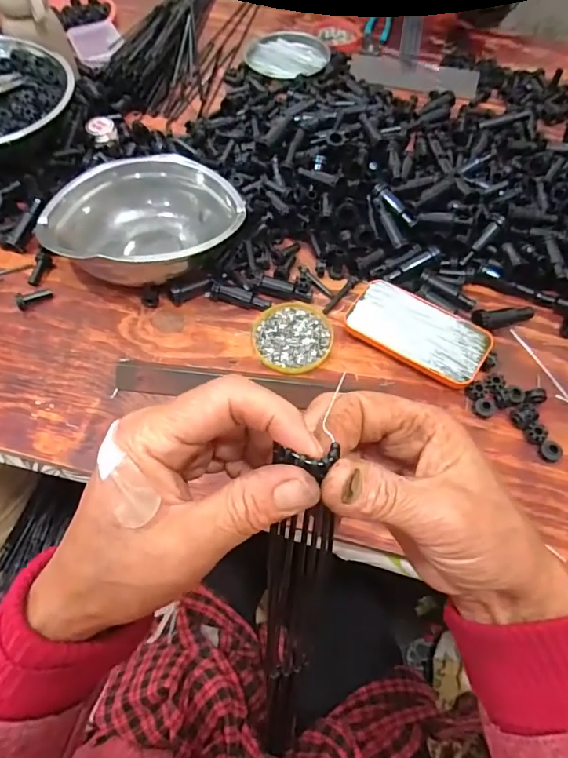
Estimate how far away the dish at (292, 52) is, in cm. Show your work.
Edge pixels: (244, 56), (330, 56)
Real size ≈ 14.3 cm
Size in the image = 330 − 244 = 86 px
Focal length ≈ 500 px
Depth = focal length × real size ÷ size in the image = 500 × 14.3 ÷ 86 = 83.1 cm
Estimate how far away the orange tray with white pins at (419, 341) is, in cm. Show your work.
Edge pixels: (355, 302), (482, 365)
Real size ≈ 14.9 cm
Size in the image = √((482 − 355)² + (365 − 302)²) = 142 px
Depth = focal length × real size ÷ size in the image = 500 × 14.9 ÷ 142 = 52.5 cm
